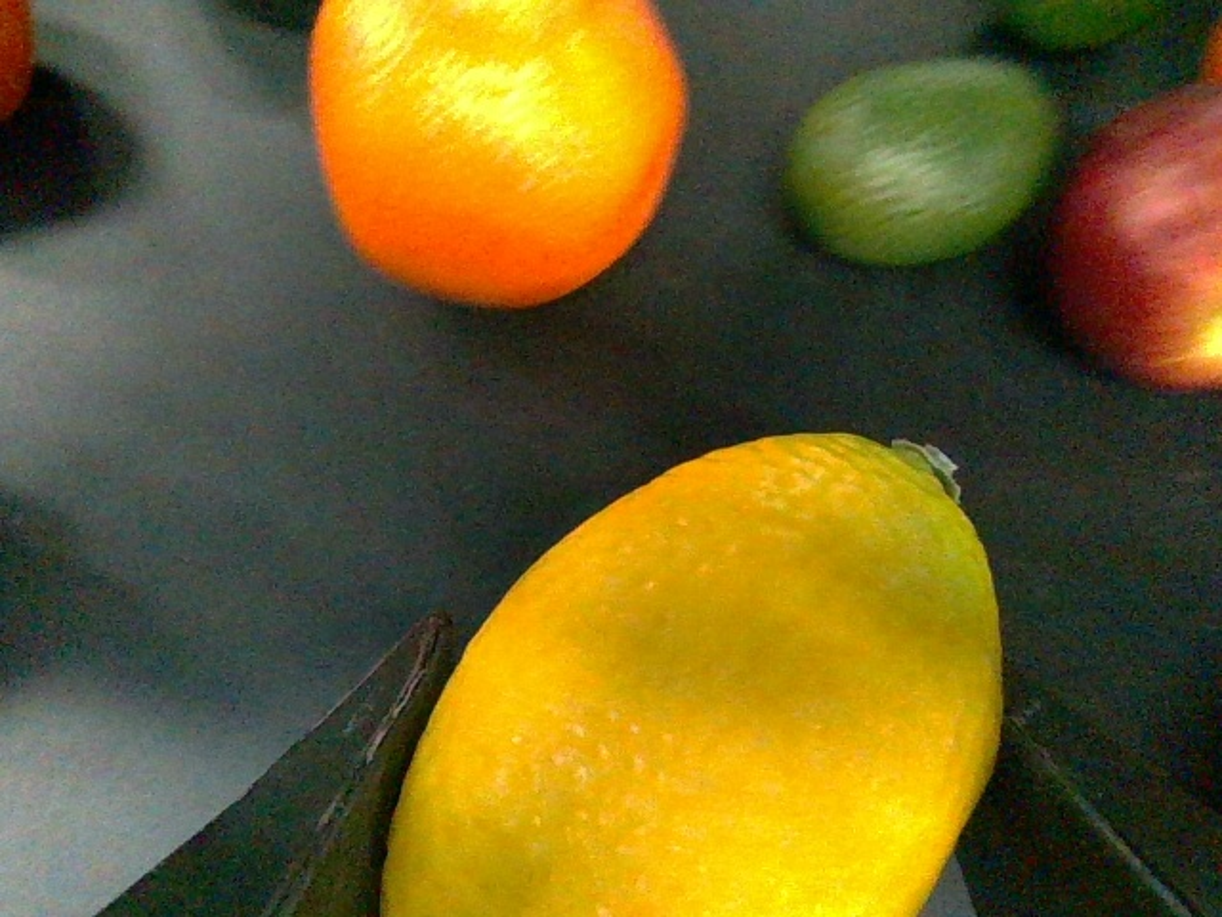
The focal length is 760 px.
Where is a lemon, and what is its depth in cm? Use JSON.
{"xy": [728, 705], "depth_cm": 6.7}
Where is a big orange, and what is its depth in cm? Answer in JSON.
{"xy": [499, 134], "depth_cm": 14.5}
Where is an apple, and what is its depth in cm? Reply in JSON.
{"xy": [1135, 237], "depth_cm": 17.6}
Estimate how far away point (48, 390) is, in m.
0.207
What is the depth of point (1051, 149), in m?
0.206
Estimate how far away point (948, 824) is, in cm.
7.0
